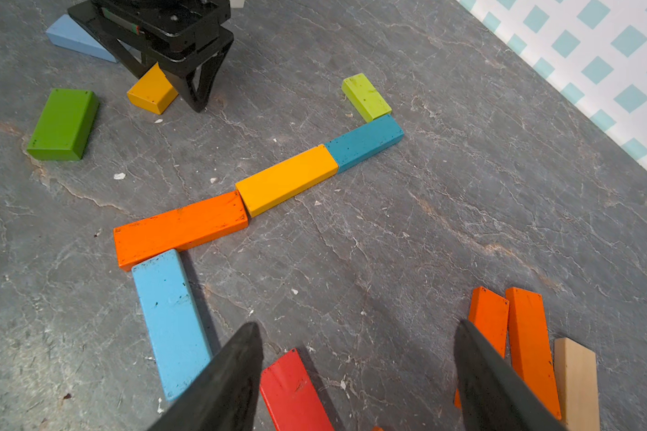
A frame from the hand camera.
the red block relative to the jaws, all three axes please
I need it in millimeters. Roughly is fine. Reply in plain English. -> Head 42mm left, 129mm down and 56mm forward.
